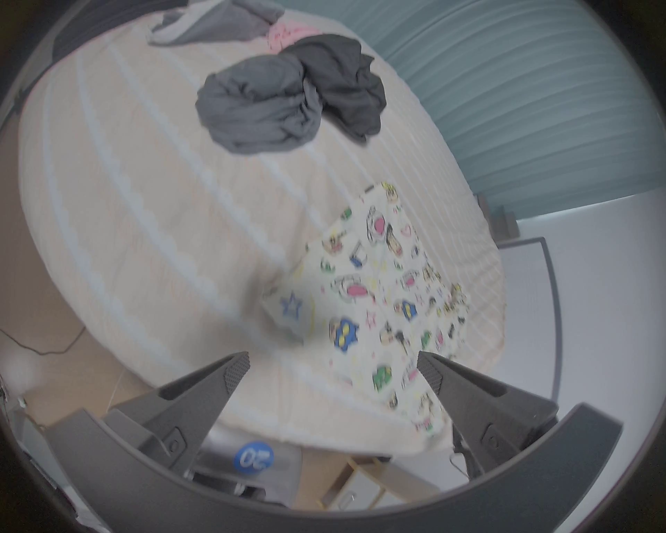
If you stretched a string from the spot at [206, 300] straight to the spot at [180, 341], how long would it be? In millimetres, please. 47 mm
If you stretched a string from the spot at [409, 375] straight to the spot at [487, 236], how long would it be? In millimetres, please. 1018 mm
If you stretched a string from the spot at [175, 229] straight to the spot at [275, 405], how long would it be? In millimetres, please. 215 mm
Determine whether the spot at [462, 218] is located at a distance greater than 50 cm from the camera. Yep
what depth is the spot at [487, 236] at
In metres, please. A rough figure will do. 0.84 m
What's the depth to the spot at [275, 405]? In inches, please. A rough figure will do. 7 in
